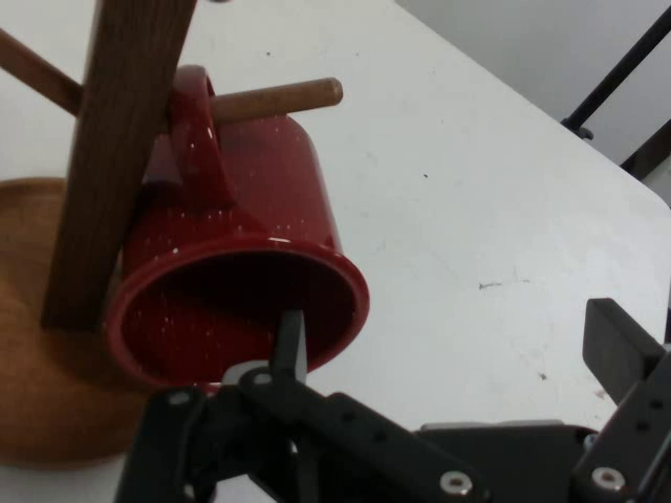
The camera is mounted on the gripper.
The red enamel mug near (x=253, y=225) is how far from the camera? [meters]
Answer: About 0.216m
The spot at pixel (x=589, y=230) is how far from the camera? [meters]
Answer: About 0.534m
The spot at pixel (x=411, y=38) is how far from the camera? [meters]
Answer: About 0.613m
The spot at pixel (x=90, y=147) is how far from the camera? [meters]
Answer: About 0.205m
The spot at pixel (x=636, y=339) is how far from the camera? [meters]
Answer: About 0.154m
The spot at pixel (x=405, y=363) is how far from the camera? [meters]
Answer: About 0.366m
